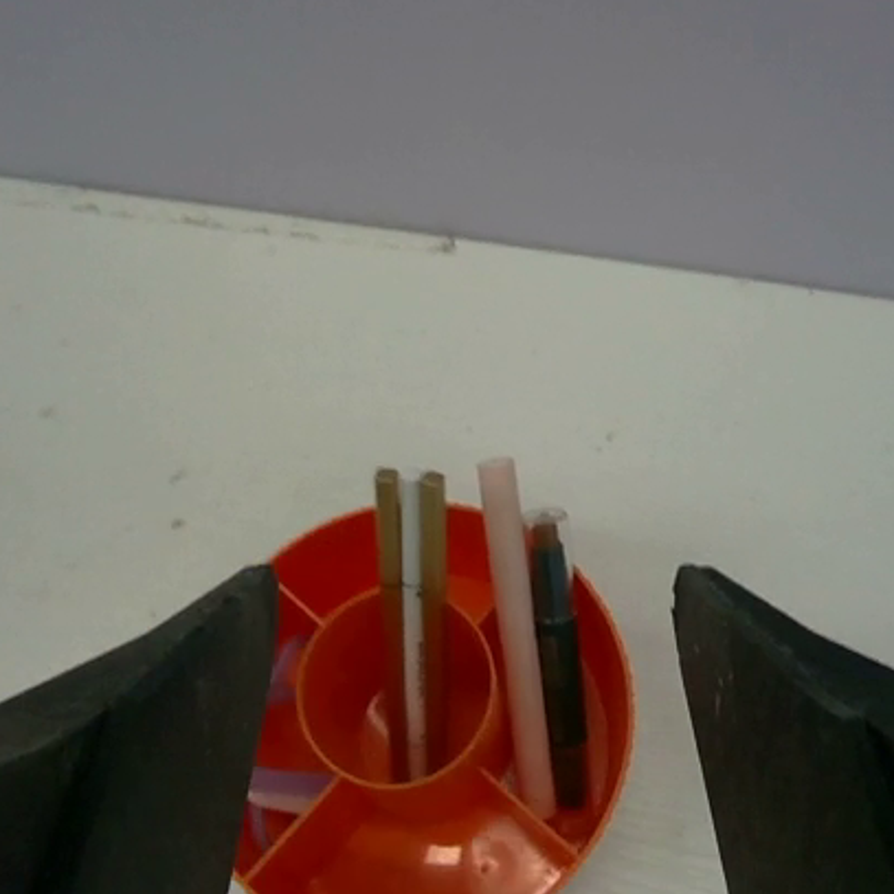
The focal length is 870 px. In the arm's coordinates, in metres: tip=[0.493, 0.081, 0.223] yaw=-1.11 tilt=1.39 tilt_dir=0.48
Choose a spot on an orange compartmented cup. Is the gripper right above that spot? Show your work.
Orange compartmented cup: at (425, 866)
Spot straight below the gripper: (508, 781)
Error right in the picture ≈ -0.032 m
Error up in the picture ≈ -0.022 m
Picture right, in the arm's axes = (cos(yaw), sin(yaw)) = (cos(-1.11), sin(-1.11)) = (0.445, -0.896)
Picture up, in the arm's axes = (-sin(yaw), cos(yaw)) = (0.896, 0.445)
Move = error right * picture right + error up * picture up = -0.032 * (0.445, -0.896) + (-0.022) * (0.896, 0.445) = (-0.034, 0.019) m
Goal = tip + move = (0.493, 0.081) + (-0.034, 0.019) = (0.459, 0.100) m
Distance to move = sqrt((-0.034)^2 + 0.019^2) = 0.039 m
Lined up (within 0.02 m)? 0.039 >= 0.02, so no
